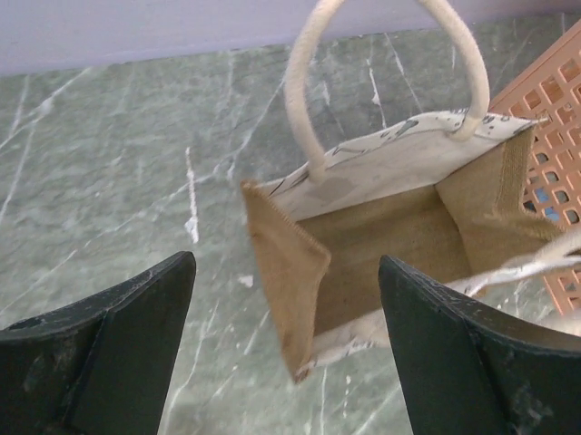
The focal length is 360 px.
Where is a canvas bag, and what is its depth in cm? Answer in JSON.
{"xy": [424, 190], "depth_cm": 38.6}
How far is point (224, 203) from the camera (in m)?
0.37
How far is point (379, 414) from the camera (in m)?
0.33
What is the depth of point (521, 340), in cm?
6.9
